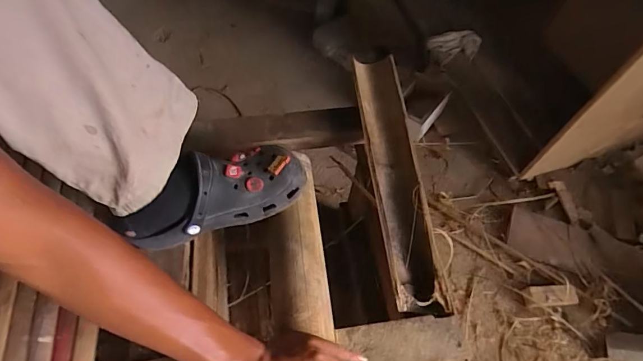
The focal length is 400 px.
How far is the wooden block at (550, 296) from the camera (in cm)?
97.5
